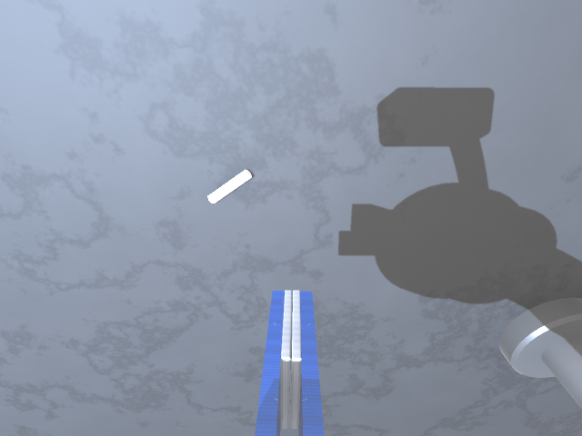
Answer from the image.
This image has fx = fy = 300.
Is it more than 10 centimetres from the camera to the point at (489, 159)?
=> Yes
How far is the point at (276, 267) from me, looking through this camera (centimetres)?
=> 22.8 centimetres
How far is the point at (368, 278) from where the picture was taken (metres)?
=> 0.240 metres
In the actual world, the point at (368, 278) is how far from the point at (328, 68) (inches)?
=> 6.1 inches
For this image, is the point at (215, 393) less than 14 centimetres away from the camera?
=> No
